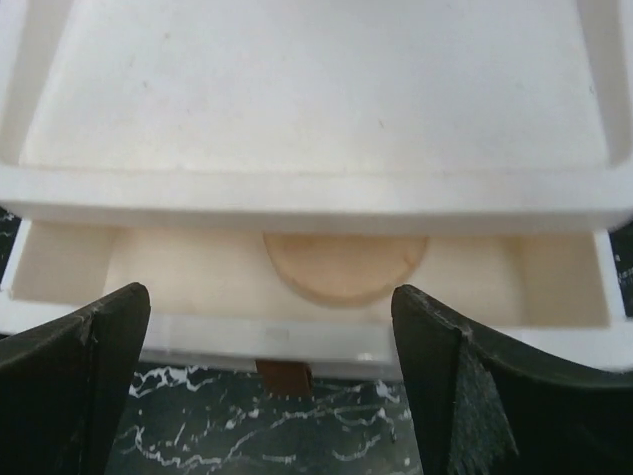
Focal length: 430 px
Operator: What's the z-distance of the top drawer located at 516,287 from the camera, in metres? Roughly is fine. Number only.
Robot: 0.22
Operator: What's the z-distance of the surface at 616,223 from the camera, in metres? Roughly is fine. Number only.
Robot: 0.16
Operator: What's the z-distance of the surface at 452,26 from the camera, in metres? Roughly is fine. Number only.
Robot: 0.19
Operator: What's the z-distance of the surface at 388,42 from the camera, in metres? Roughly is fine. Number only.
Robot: 0.19
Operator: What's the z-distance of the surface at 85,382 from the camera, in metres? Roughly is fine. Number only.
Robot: 0.10
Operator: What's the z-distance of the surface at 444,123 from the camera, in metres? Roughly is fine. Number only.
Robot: 0.17
